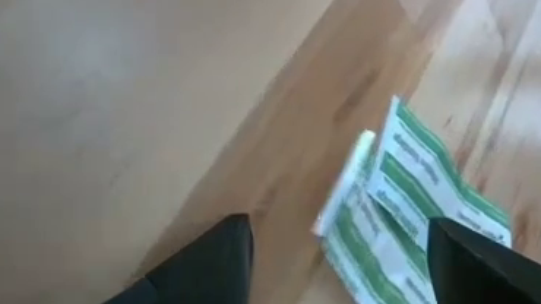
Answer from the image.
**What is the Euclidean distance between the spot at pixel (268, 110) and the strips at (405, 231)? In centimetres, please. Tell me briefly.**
About 6.2 cm.

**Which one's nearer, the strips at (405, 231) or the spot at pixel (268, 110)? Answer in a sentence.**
It's the spot at pixel (268, 110).

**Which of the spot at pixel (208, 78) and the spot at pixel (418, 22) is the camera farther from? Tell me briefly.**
Probably the spot at pixel (418, 22).

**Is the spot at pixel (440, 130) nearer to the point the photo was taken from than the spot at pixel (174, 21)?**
no

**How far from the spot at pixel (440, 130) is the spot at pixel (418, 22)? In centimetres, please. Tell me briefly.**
Estimated: 3.8 cm.

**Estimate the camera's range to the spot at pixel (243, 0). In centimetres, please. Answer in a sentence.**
I'd estimate 10.5 cm.

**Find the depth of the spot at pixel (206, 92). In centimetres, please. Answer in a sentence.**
It's 10.1 cm away.

